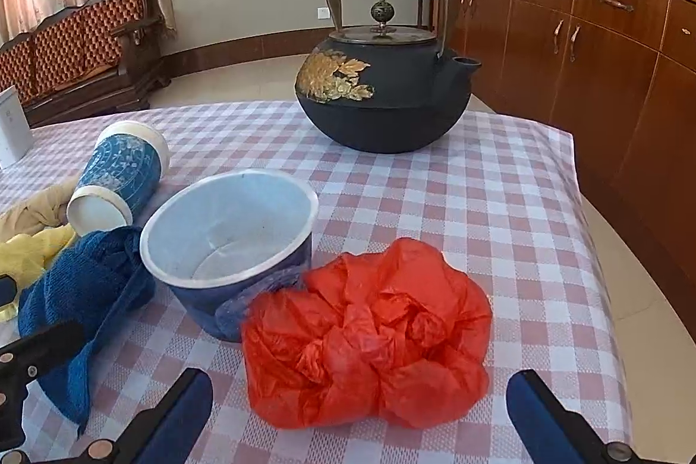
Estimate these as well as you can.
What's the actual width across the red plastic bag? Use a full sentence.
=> A gripper closing on the red plastic bag needs an opening of about 0.060 m.
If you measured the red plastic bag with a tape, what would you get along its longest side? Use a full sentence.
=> A ruler laid along the red plastic bag would read about 0.093 m.
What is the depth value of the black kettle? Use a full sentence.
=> The distance between the lens and the black kettle is 0.227 m.
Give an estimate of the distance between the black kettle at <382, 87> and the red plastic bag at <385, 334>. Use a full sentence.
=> distance from the black kettle at <382, 87> to the red plastic bag at <385, 334> is roughly 0.184 m
